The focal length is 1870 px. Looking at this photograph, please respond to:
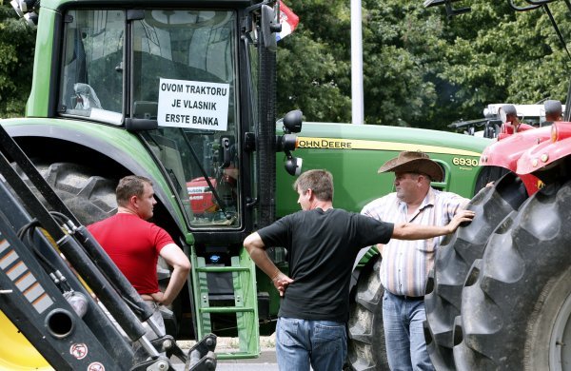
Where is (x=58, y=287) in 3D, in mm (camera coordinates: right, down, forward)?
(-1005, 453, 8258)

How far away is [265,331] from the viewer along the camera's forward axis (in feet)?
46.6

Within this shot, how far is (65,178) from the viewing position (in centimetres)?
1237

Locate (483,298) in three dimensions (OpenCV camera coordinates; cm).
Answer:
(87, 50, 821)

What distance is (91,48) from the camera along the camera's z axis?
13.1 metres

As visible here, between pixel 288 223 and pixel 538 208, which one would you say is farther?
pixel 288 223

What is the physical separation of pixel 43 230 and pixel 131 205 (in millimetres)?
2148

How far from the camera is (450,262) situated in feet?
31.2

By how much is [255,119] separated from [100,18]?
1.30 meters

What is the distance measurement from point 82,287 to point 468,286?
1.75 metres

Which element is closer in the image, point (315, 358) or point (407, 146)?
point (315, 358)

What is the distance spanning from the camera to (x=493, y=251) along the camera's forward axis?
326 inches

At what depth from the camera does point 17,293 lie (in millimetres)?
8155

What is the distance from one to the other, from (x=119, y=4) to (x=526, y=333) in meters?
5.61

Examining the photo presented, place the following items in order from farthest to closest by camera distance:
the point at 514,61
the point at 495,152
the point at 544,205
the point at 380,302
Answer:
the point at 514,61 > the point at 380,302 > the point at 495,152 > the point at 544,205

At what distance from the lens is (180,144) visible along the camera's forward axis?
1305 centimetres

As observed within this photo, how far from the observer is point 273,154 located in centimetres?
1318

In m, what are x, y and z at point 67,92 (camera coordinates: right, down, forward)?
(-1.54, -0.65, 13.15)

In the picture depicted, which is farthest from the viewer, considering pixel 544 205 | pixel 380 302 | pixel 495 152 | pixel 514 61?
pixel 514 61

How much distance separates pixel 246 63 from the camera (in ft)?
42.7

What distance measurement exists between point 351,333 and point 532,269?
15.8 ft

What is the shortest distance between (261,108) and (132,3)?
1.15 meters

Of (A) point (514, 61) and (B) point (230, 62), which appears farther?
(A) point (514, 61)
